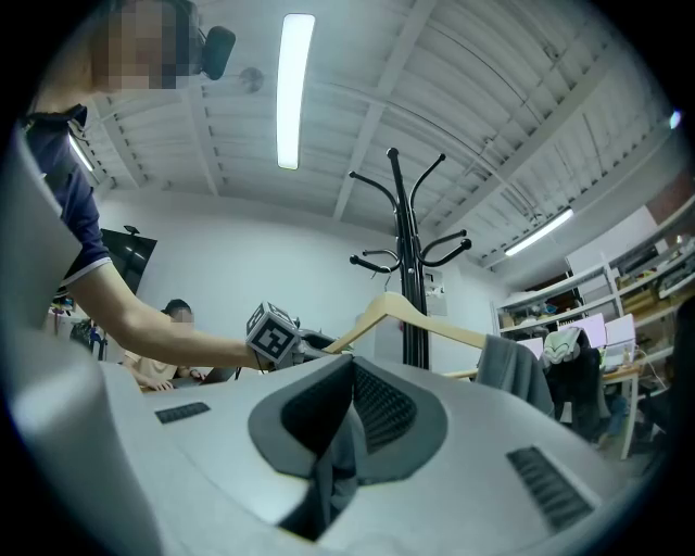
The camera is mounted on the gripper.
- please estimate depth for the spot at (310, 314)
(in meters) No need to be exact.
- About 1.57 m.
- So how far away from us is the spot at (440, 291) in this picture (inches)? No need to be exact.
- 72 in or so.
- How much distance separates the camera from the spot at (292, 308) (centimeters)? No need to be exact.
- Roughly 155 cm.
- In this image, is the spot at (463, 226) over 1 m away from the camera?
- Yes.
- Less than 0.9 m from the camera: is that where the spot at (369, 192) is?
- No.
